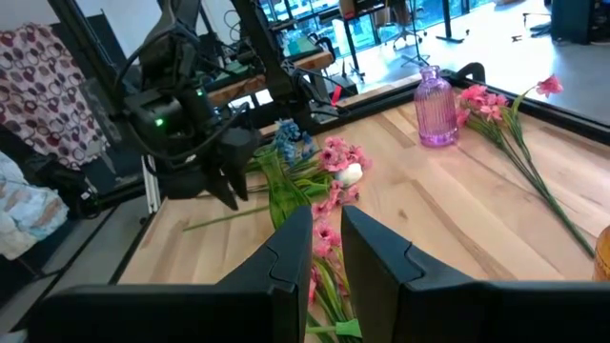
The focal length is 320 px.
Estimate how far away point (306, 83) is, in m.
0.708
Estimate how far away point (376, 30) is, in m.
4.136
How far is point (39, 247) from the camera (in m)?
2.850
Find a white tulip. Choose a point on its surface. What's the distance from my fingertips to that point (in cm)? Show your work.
Where the fingertips would meet: at (338, 226), depth ≈ 10.9 cm
White tulip: at (350, 174), depth ≈ 51.0 cm
Ahead = object depth - fingertip depth = 51.0 - 10.9 = 40.1 cm
Right of the fingertips ≈ 5.7 cm
Down from the fingertips ≈ -1.5 cm
Distance = sqrt(ahead^2 + right^2 + down^2) = sqrt(40.1^2 + 5.7^2 + (-1.5)^2) = 40.5 cm
